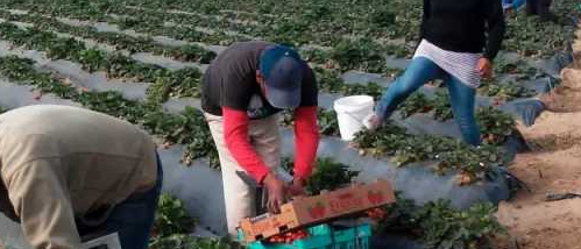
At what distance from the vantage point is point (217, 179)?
22.5ft

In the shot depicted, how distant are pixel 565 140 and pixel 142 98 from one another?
5.19 metres

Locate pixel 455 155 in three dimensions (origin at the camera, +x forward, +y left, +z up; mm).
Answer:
(6635, -1304, -243)

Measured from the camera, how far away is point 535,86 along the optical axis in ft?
35.3

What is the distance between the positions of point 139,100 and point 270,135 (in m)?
5.28

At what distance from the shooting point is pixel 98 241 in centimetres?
355

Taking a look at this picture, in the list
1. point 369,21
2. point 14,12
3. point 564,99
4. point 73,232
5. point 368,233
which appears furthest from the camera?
point 14,12

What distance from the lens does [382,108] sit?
730cm

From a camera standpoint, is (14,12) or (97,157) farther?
(14,12)

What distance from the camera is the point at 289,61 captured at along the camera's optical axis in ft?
14.9

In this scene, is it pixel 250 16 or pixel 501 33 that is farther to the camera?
pixel 250 16

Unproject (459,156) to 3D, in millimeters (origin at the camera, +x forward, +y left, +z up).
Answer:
(6610, -1326, -251)

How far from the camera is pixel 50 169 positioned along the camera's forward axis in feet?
9.86

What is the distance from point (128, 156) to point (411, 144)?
3.86 m

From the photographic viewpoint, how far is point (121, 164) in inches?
137

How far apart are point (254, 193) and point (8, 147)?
2.53 m

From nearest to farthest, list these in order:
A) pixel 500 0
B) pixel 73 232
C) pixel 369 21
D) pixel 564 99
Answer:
pixel 73 232
pixel 500 0
pixel 564 99
pixel 369 21

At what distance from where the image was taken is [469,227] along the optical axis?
17.6 ft

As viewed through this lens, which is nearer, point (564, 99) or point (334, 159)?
point (334, 159)

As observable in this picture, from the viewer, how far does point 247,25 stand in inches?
691

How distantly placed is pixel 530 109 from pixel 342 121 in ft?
9.01

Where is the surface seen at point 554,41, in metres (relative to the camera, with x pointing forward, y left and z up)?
(13.61, -4.25, 1.36)

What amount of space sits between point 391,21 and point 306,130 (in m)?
11.9
